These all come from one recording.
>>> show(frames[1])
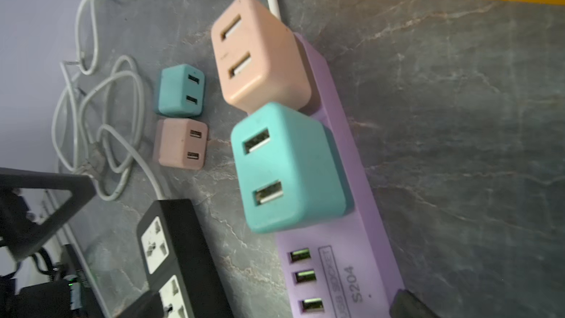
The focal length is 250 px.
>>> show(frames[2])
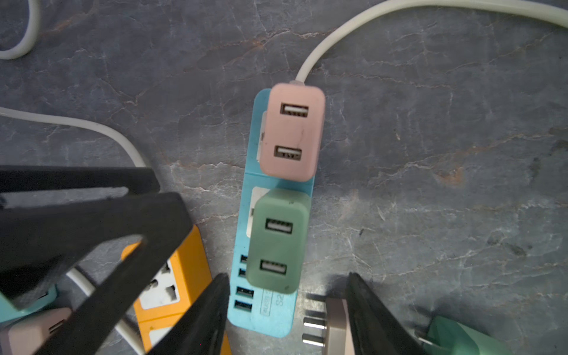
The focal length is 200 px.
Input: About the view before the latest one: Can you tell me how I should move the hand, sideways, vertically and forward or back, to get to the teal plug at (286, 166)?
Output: 0.2 inches to the right, then 2.0 inches up, then 0.5 inches forward
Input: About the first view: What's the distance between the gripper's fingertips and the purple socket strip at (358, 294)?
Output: 1.5 inches
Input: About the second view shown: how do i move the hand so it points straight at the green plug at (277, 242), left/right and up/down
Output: 0.1 inches to the left, then 0.8 inches up
